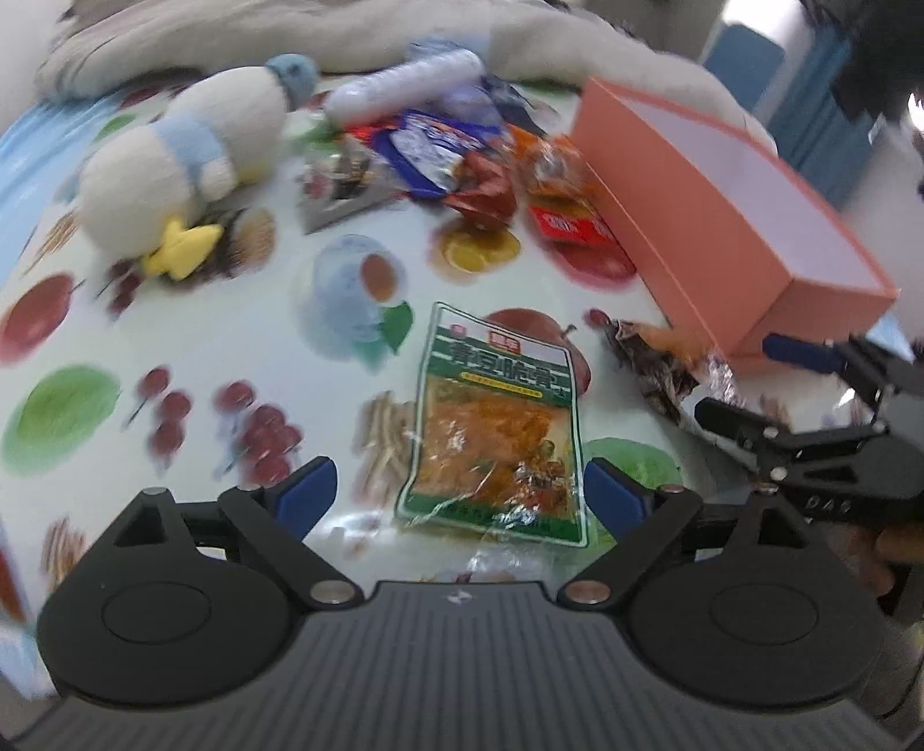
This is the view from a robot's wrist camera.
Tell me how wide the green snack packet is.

98mm

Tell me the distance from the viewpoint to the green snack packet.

244mm

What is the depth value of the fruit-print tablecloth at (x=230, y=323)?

258mm

